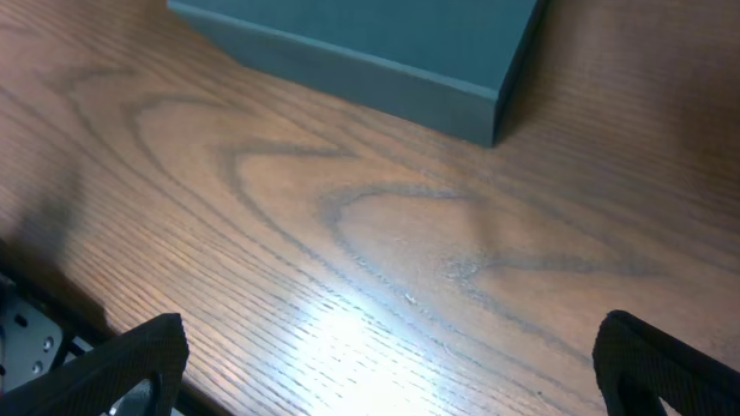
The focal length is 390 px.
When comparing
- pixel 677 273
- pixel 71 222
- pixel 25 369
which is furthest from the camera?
pixel 71 222

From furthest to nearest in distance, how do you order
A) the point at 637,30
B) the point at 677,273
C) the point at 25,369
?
the point at 25,369 > the point at 637,30 > the point at 677,273

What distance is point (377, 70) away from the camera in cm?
19.5

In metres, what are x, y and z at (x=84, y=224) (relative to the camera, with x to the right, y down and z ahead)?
(-0.245, 0.014, 0.330)

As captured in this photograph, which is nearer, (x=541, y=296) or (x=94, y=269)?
(x=541, y=296)

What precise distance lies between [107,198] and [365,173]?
22.8cm

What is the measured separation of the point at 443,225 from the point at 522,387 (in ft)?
0.34

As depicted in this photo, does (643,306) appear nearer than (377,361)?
Yes

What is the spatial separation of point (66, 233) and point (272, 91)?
0.22 m

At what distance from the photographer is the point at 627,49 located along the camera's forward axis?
232 mm

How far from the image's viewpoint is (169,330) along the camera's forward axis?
0.290ft

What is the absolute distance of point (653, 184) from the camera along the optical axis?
0.720ft

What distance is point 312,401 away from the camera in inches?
10.11

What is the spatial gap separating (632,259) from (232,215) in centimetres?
26.2

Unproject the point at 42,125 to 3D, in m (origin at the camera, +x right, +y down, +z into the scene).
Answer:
(-0.307, -0.078, 0.359)

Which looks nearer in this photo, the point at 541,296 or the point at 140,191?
the point at 541,296

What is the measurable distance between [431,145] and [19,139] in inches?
15.33

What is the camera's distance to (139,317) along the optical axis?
0.30 meters

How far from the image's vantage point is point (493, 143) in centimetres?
24.3

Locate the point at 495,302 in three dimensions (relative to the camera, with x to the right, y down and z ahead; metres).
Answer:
(0.076, 0.057, 0.234)

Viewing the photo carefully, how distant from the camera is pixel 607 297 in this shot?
8.60 inches

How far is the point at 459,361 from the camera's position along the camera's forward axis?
0.23m

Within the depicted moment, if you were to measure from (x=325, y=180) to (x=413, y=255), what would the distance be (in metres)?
0.08
